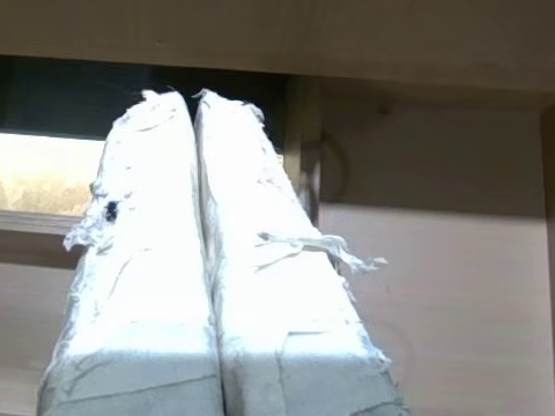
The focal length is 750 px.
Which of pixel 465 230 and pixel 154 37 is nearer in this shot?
pixel 154 37

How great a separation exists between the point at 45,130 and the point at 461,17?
1.436ft

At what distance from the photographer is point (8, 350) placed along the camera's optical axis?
2.233 ft

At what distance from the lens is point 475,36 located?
1.711 ft

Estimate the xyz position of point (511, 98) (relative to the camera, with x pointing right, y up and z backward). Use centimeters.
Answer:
(22.2, 10.8, -78.0)

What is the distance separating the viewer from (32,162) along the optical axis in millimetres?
738

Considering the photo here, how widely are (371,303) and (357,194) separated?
106 mm

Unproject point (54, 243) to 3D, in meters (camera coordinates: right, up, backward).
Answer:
(-0.195, -0.031, -0.633)

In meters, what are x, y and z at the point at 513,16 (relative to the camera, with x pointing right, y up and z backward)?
(0.144, 0.120, -0.496)

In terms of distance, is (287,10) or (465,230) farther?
(465,230)

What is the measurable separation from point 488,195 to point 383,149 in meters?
0.109

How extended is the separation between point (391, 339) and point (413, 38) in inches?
12.58

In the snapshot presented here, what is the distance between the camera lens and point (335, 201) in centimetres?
76.5

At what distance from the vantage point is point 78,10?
48.8cm

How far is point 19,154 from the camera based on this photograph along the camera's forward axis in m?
0.738

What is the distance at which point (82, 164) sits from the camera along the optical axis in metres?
0.746

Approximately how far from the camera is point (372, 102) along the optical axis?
0.792 meters

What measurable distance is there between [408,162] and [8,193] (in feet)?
1.326

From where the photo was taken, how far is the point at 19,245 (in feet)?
2.140

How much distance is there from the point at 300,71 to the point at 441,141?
253 millimetres
